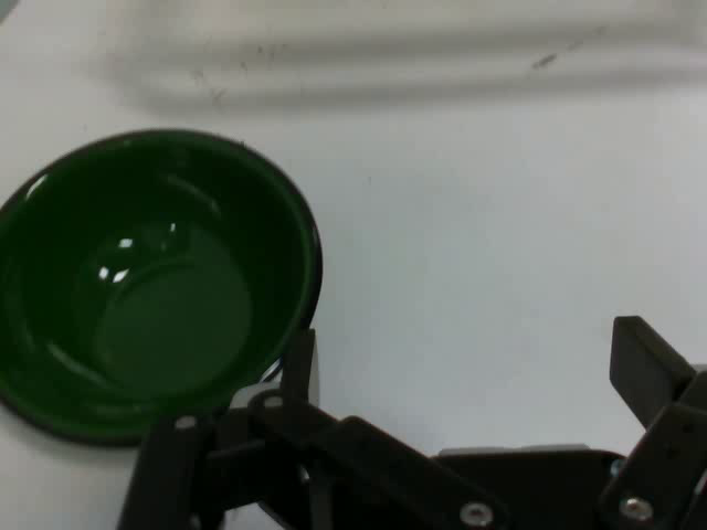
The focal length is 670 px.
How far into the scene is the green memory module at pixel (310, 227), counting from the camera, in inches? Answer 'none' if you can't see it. none
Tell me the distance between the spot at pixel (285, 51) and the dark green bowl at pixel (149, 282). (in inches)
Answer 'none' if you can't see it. 6.9 in
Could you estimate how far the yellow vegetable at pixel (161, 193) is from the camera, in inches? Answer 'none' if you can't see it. none
